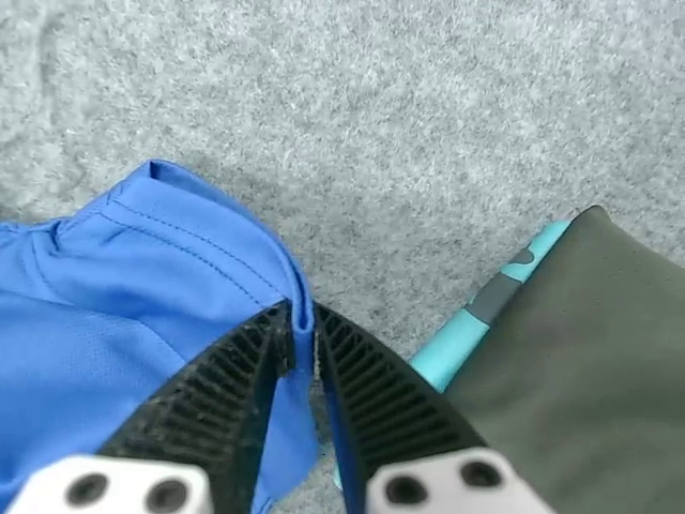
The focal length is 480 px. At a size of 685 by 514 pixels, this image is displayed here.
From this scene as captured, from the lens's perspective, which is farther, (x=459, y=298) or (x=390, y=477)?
(x=459, y=298)

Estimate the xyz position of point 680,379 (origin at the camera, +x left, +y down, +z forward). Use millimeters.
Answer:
(-114, 43, 162)

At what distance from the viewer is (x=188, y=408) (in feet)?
0.302

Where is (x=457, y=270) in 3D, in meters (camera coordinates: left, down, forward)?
(-0.050, 0.008, 0.201)

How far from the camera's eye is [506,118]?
0.188 m

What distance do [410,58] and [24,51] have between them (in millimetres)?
136

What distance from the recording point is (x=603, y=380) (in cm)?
16.2

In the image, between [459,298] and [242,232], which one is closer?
[242,232]

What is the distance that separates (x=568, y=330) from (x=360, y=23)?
130 mm

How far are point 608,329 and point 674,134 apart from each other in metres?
0.089

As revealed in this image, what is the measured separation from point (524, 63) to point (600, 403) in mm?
123

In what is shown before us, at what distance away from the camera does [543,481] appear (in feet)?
0.499

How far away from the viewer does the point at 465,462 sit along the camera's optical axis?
0.259 ft

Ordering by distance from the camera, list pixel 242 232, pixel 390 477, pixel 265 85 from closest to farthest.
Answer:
pixel 390 477 < pixel 242 232 < pixel 265 85

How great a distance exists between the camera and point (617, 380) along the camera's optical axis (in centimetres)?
16.2

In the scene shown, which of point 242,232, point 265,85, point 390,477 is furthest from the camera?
point 265,85

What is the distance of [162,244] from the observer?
0.163 meters

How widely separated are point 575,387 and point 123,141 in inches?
7.03

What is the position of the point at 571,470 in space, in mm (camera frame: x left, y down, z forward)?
(-74, 69, 153)

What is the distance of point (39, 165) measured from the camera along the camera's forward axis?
7.01 inches

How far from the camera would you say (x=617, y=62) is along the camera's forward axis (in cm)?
18.6

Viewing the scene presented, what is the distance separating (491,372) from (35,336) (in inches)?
6.31

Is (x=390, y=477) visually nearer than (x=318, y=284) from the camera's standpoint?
Yes
